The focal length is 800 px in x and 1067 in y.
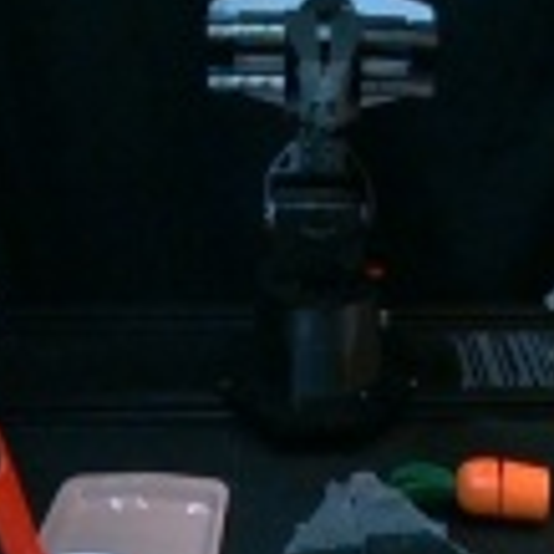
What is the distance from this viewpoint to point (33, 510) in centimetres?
61.1

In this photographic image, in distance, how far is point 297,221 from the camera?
63.4 cm

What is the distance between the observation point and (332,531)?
0.392ft

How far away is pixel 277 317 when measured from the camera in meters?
0.650

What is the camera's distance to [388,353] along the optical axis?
70.6 cm
